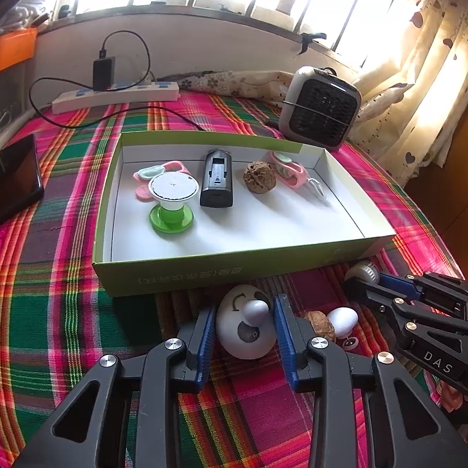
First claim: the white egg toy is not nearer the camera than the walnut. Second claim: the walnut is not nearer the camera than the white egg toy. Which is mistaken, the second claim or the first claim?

the first claim

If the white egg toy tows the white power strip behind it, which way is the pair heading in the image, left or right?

right

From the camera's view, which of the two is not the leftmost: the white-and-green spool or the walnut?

the walnut

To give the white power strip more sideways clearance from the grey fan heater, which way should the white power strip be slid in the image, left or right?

left

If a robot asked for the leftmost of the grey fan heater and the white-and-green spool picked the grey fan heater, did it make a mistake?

yes

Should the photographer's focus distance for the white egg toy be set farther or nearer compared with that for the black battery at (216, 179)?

nearer

